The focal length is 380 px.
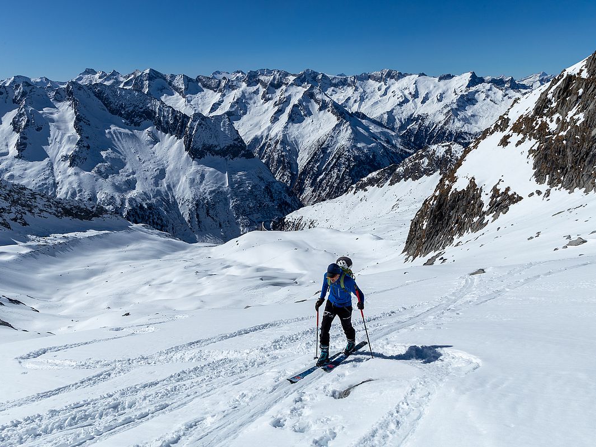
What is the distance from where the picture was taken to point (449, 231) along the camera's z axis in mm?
50215

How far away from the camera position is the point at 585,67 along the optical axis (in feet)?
151

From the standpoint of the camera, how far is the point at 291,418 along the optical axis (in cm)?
584

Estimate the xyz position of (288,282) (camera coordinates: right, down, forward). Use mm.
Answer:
(-1426, 8802, 56486)

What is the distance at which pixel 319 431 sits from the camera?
17.3 feet

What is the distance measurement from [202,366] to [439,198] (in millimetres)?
50959

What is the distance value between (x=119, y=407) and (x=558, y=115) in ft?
178

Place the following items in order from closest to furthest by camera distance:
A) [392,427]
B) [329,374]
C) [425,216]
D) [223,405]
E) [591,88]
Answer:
1. [392,427]
2. [223,405]
3. [329,374]
4. [591,88]
5. [425,216]

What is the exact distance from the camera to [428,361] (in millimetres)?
7628

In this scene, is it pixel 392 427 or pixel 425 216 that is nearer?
pixel 392 427

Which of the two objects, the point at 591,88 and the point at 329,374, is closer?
the point at 329,374

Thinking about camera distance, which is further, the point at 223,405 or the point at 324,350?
the point at 324,350

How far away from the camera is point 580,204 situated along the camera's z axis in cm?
3253

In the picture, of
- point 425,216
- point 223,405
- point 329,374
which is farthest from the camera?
point 425,216

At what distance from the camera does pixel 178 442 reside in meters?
5.47

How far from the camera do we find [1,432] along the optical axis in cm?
603

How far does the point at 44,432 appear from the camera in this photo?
6.05m

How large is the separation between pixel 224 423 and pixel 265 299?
1306 inches

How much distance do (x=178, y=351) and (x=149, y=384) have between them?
2540 millimetres

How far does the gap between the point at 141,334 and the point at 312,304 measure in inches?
300

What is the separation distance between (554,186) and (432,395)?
42.7 m

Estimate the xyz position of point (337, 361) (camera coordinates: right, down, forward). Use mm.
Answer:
(865, 3057, 8419)

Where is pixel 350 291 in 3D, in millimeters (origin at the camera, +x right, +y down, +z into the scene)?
(1235, 1603, 8946)
